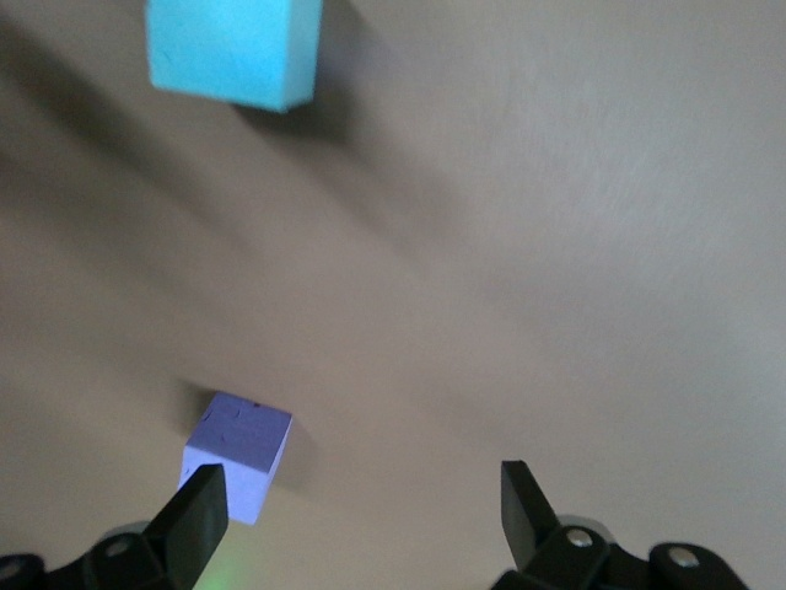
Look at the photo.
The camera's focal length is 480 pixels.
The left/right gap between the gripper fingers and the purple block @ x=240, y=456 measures 0.093 m left.
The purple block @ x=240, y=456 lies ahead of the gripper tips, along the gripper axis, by 0.151 m.
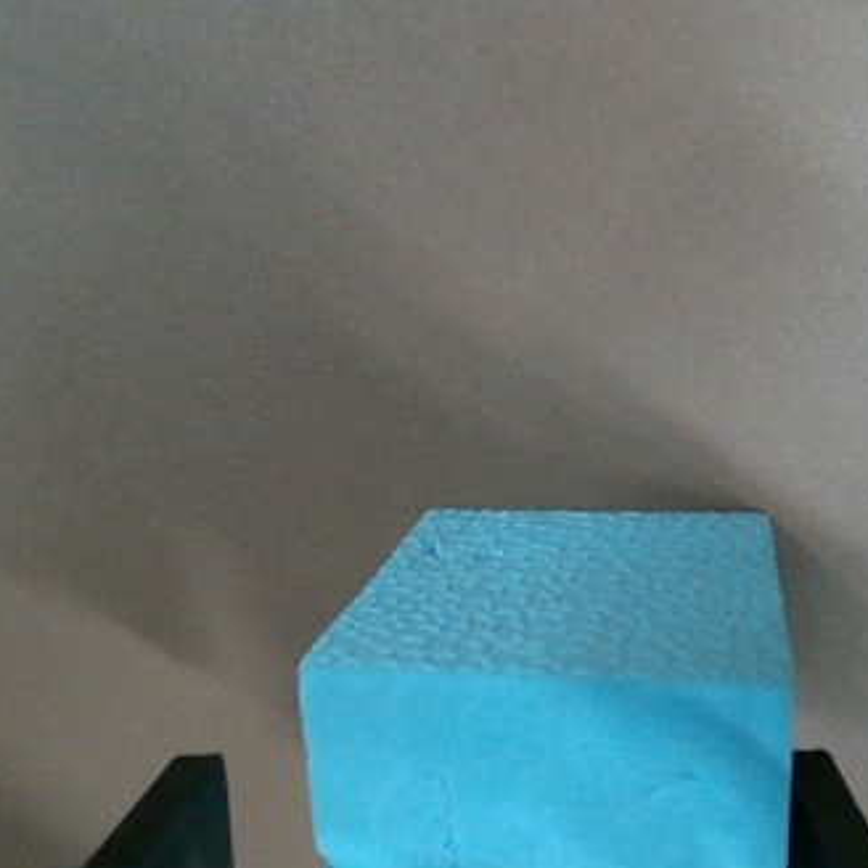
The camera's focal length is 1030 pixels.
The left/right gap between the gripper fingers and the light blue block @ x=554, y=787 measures 0.008 m right.
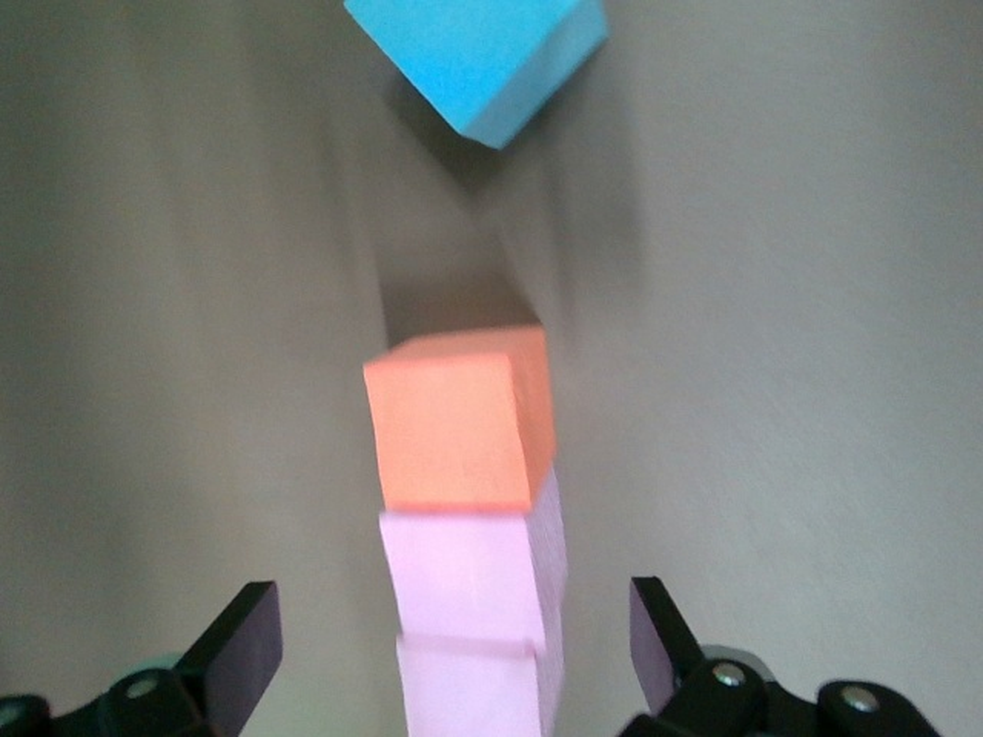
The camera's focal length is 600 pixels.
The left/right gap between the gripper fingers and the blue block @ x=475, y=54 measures 0.005 m right.
